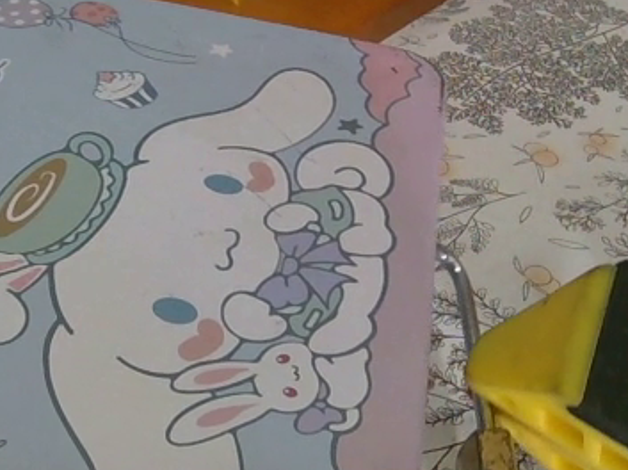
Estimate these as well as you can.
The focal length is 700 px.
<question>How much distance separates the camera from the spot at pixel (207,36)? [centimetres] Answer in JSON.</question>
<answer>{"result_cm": 18}</answer>
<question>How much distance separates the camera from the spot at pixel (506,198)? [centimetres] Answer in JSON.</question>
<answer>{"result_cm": 27}</answer>
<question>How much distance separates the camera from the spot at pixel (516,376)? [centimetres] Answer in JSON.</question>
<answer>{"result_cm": 15}</answer>
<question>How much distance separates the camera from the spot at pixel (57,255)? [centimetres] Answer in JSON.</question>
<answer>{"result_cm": 13}</answer>
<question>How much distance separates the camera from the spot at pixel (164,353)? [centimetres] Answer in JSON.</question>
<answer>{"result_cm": 12}</answer>
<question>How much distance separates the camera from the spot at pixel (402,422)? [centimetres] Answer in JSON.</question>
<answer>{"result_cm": 12}</answer>
